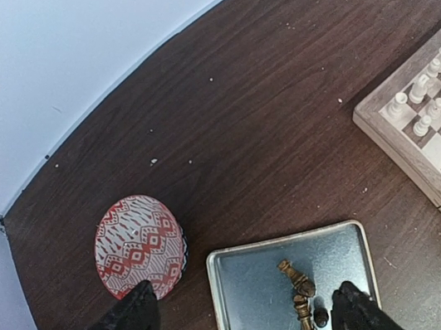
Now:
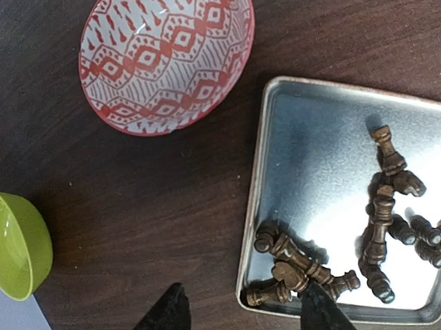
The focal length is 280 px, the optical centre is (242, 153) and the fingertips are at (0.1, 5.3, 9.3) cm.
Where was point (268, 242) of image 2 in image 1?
out of view
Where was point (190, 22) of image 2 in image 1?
[155, 229]
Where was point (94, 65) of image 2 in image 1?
[106, 268]
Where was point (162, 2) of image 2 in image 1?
[135, 220]
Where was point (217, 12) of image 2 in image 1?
[167, 221]
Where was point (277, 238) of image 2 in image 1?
out of view
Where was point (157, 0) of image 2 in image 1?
[131, 220]
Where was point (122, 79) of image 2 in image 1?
[125, 272]
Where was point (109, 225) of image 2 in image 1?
out of view
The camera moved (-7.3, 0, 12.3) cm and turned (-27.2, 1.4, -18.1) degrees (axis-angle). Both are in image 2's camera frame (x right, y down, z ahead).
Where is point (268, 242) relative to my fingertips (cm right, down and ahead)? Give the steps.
In image 1: out of view, so can't triangulate
Depth ≈ 17.3 cm
Right of the camera ≈ 1.7 cm
Down from the camera ≈ 5.8 cm
Offset = (right, down, depth) - fingertips = (1.7, 5.8, 17.3) - (0.1, 5.3, 9.3) = (1.6, 0.5, 8.0) cm
Is that point where the fingertips would close? no
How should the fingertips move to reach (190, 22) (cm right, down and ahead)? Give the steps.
In image 1: (155, 229)
Lens distortion: too large to triangulate
Depth ≈ 18.7 cm
Right of the camera ≈ -3.8 cm
Down from the camera ≈ -9.5 cm
Offset = (right, down, depth) - fingertips = (-3.8, -9.5, 18.7) - (0.1, 5.3, 9.3) = (-3.9, -14.8, 9.4) cm
Is that point where the fingertips would close? no
